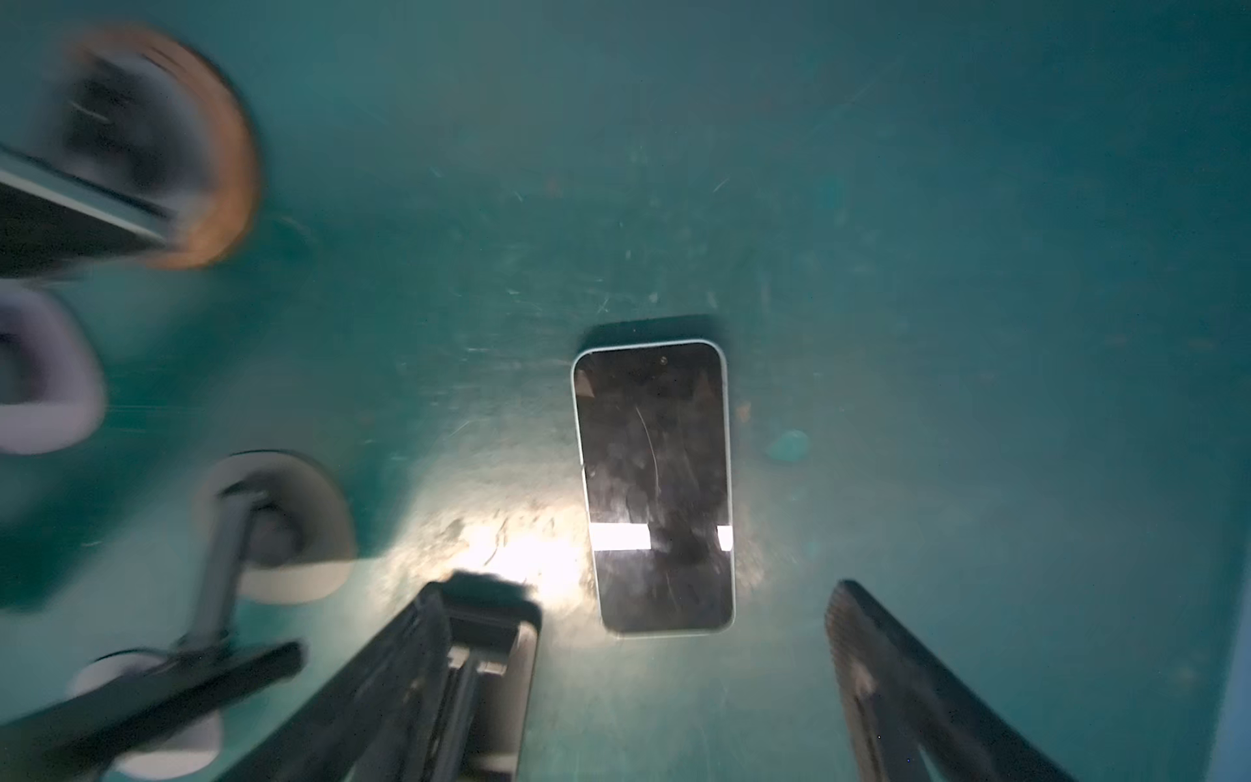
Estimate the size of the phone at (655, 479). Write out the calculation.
Real size ≈ 14.9 cm
Endpoints: (647, 344), (665, 631)
Apparent size = √((665 - 647)² + (631 - 344)²) = 288 px
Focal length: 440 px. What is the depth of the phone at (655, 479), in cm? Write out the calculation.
Depth = focal length × real size / apparent size = 440 × 14.9 / 288 = 22.8 cm
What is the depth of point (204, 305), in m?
0.214
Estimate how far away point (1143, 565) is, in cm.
22.5
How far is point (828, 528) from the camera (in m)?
0.226
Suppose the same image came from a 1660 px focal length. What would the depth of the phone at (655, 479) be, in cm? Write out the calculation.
Depth = focal length × real size / apparent size = 1660 × 14.9 / 288 = 85.9 cm
